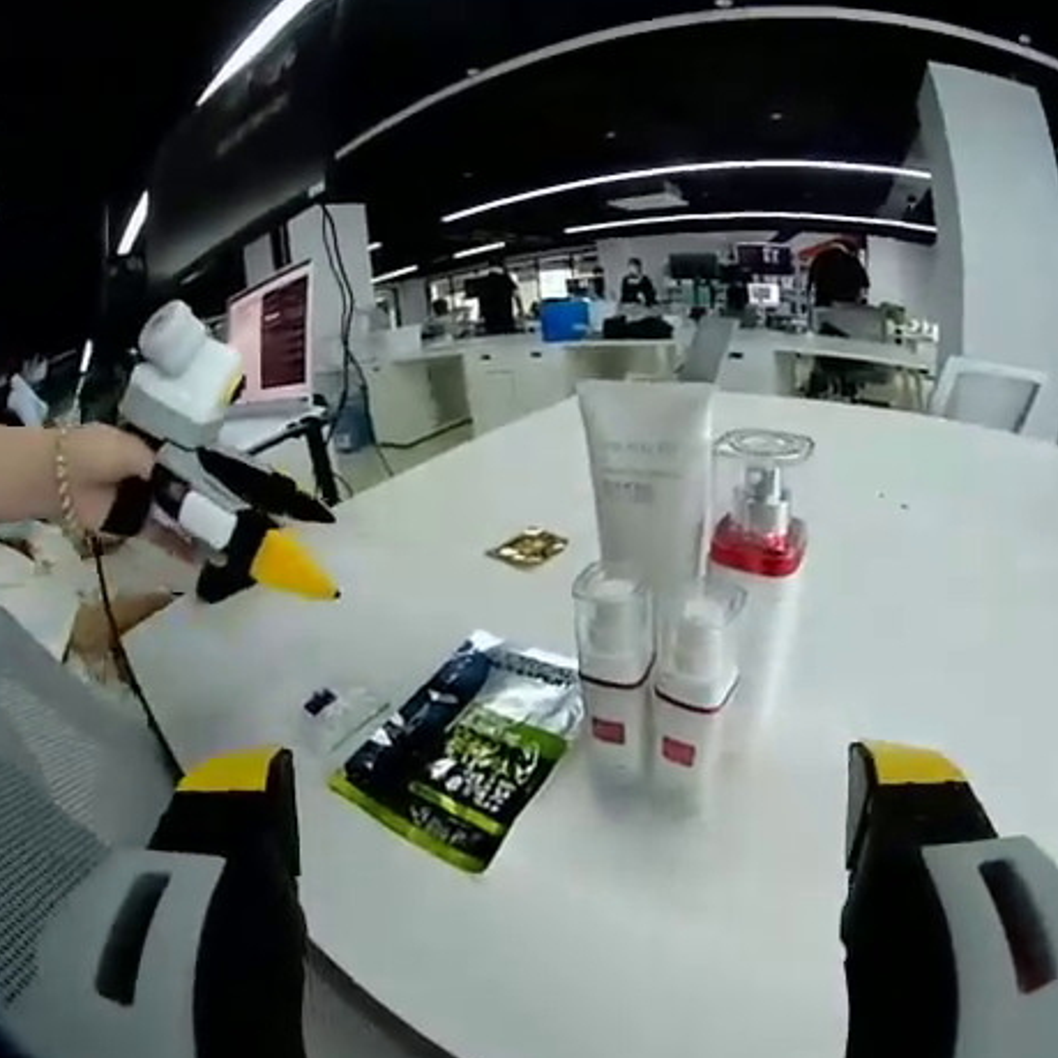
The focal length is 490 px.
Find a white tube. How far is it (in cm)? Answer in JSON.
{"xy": [648, 432], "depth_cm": 19.8}
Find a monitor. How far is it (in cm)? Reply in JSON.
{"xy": [268, 319], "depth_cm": 64.7}
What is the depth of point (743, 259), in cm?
436.3
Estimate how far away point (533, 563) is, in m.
0.455
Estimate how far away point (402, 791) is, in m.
0.232
